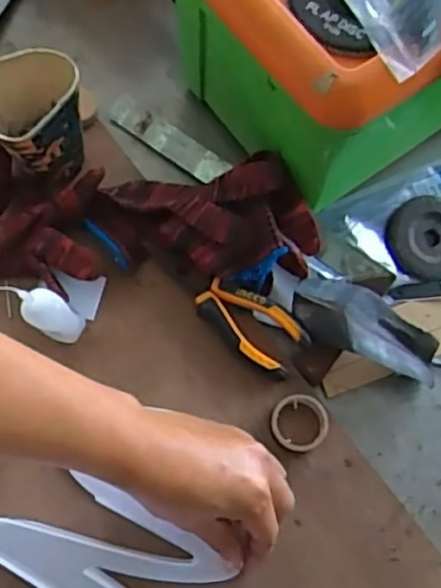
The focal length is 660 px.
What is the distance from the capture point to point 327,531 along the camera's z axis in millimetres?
499

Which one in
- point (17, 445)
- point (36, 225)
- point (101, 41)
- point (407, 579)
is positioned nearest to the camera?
point (17, 445)

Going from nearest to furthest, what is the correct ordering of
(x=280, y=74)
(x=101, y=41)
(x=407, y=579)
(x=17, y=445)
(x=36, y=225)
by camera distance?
(x=17, y=445), (x=280, y=74), (x=407, y=579), (x=36, y=225), (x=101, y=41)

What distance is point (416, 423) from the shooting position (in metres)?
0.55

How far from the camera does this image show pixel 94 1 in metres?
0.67

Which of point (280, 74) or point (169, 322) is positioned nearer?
point (280, 74)

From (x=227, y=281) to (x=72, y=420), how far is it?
20.9 centimetres

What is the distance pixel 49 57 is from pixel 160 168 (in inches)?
5.51

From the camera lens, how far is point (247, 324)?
22.19 inches

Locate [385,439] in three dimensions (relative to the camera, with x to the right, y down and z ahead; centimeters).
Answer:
(13.7, 12.1, 54.2)

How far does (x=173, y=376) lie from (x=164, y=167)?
0.20m

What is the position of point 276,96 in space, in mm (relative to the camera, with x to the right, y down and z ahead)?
(49, -172, 593)

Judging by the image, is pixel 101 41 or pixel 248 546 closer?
pixel 248 546

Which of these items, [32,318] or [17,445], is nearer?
[17,445]

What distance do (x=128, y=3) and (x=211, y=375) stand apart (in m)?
0.38

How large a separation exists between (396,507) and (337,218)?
24.6 cm

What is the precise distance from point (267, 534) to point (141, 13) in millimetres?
505

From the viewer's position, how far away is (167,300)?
54.7cm

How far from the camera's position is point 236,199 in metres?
0.53

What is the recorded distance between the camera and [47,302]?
0.48 meters

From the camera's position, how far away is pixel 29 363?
0.36 metres

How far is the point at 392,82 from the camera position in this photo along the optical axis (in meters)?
0.42

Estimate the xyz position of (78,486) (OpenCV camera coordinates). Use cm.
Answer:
(-11.0, 14.9, 50.6)
